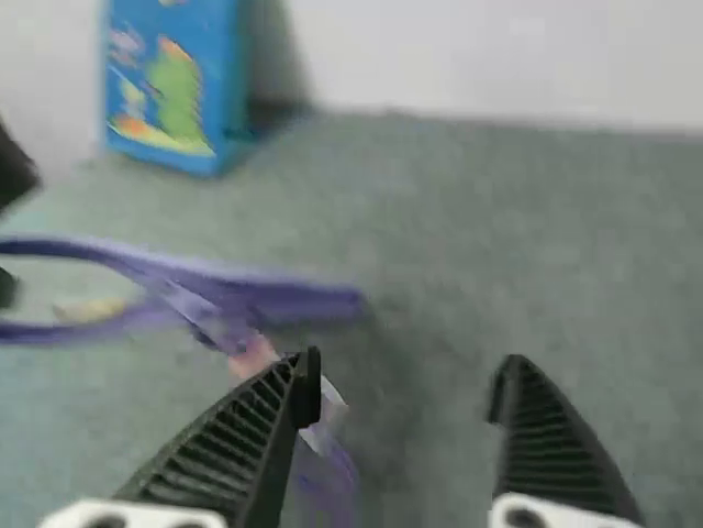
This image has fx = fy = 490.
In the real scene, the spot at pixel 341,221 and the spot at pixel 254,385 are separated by 0.323m, point to point.
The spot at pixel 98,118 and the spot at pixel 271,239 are 0.545m apart.
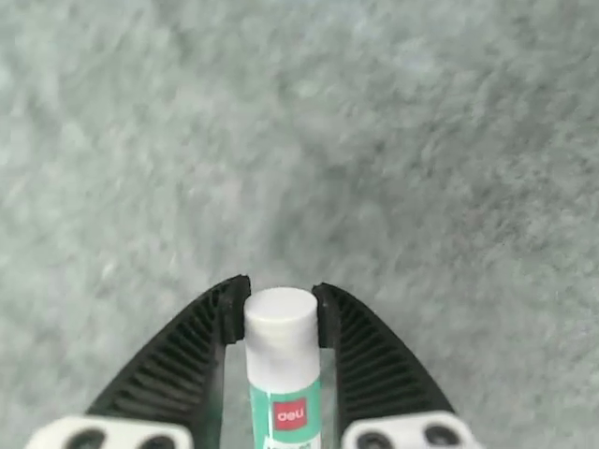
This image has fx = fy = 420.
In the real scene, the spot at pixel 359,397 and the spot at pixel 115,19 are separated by 0.112m, point to point.
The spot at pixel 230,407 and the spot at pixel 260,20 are 0.136m apart.
